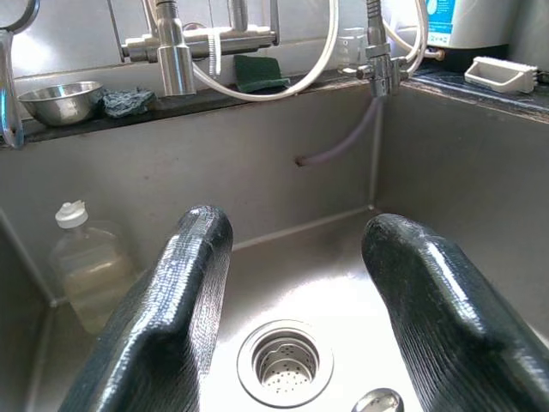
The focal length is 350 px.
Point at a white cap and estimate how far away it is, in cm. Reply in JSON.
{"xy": [71, 215], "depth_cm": 35.4}
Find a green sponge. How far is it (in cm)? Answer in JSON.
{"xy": [258, 73], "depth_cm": 46.8}
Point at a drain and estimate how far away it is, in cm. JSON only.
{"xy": [285, 366], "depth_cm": 40.3}
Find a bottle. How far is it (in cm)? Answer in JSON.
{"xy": [90, 261], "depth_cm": 38.2}
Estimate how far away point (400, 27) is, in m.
0.51
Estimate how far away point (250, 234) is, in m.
0.55
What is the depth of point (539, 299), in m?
0.36
